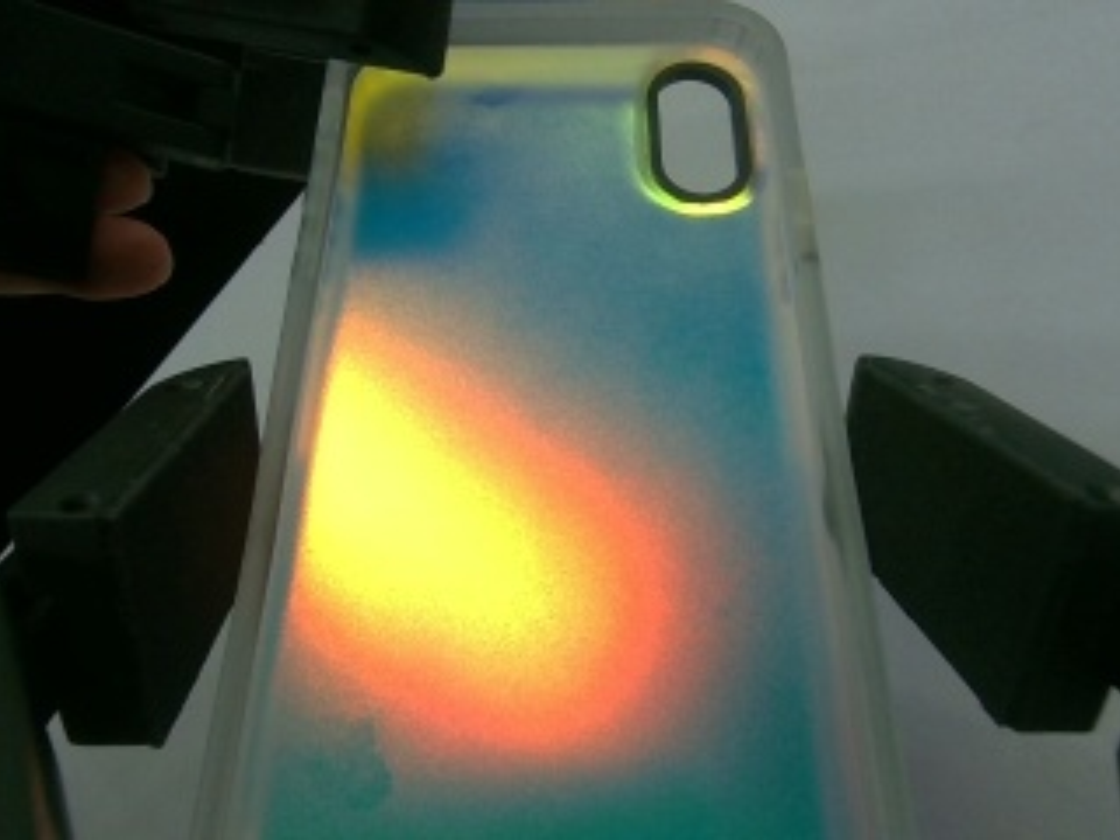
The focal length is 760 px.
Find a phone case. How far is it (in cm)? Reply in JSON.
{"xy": [551, 656], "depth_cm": 7.7}
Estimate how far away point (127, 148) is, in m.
0.155
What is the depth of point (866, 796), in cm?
7.2
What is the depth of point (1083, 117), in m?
0.190
